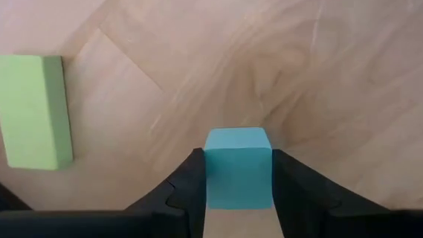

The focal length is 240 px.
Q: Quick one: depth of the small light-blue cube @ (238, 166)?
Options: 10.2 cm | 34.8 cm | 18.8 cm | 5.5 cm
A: 10.2 cm
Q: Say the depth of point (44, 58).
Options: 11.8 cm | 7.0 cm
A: 11.8 cm
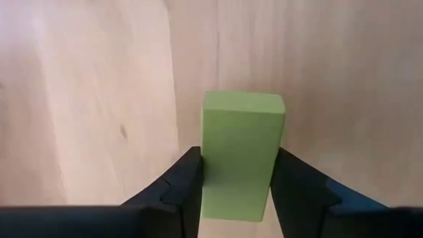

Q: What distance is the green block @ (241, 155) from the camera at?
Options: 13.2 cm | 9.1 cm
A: 9.1 cm
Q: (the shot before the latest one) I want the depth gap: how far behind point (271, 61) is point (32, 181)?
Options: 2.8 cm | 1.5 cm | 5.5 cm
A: 2.8 cm
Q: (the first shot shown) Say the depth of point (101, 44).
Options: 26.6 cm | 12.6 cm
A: 12.6 cm
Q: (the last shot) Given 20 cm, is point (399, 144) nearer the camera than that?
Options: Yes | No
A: Yes
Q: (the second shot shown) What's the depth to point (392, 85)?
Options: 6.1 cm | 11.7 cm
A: 11.7 cm
